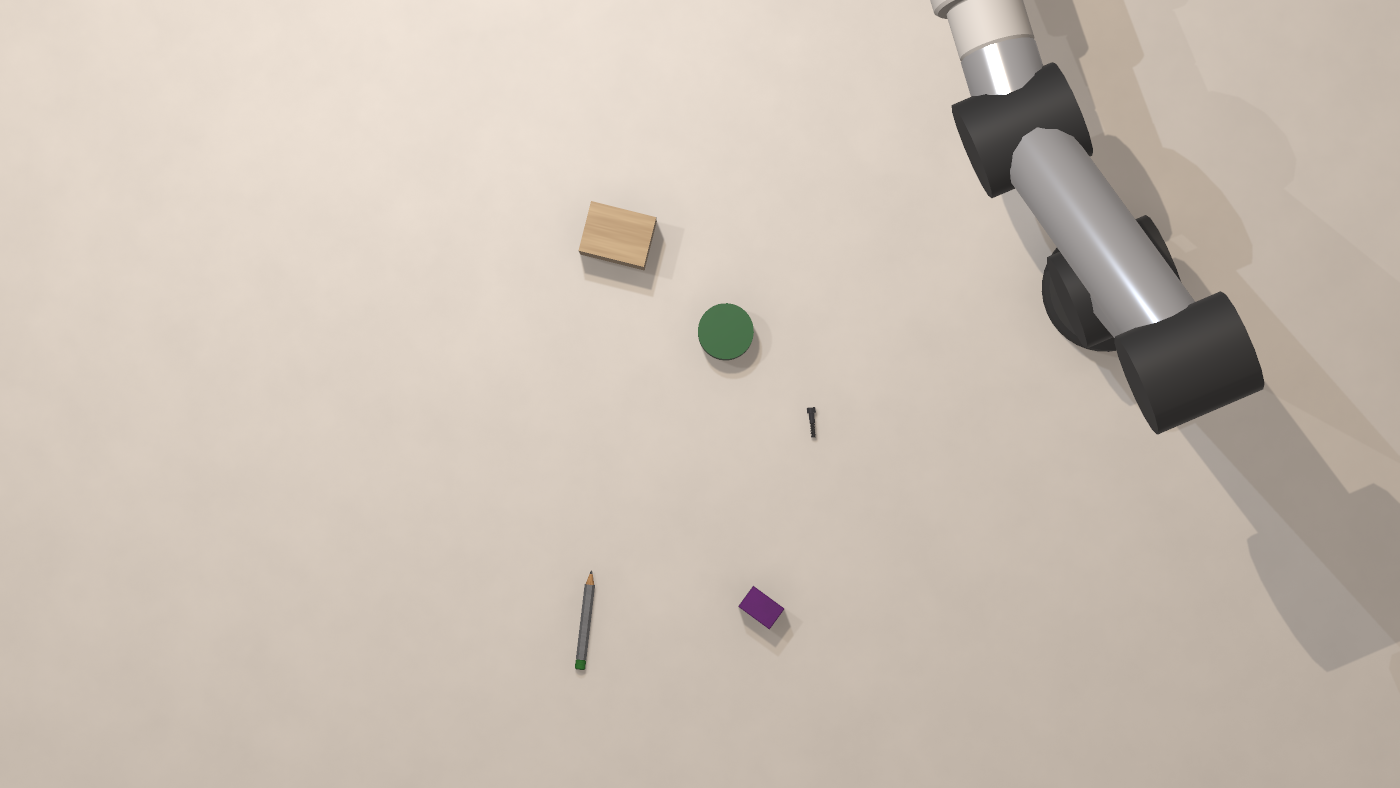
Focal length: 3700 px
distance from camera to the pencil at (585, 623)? about 322 cm
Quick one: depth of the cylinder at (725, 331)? about 321 cm
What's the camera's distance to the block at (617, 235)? about 319 cm
